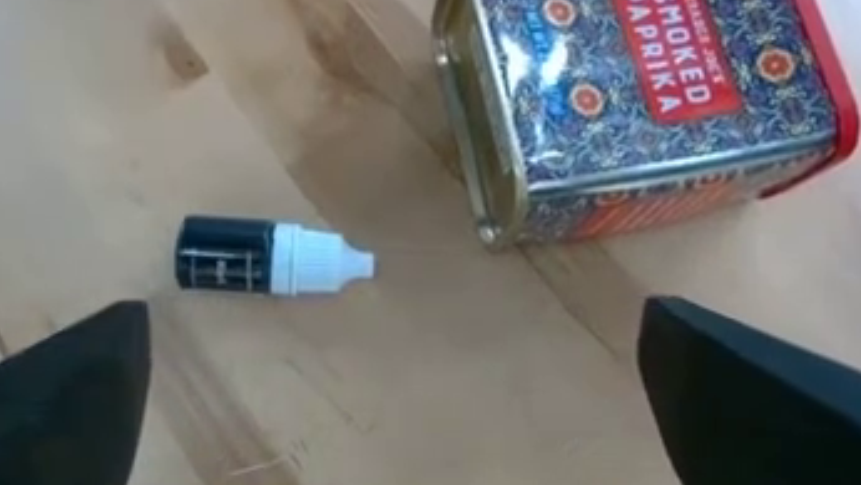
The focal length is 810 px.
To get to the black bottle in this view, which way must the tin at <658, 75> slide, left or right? Left
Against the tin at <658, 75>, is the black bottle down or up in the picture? Down
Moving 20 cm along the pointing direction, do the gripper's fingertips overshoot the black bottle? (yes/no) Yes
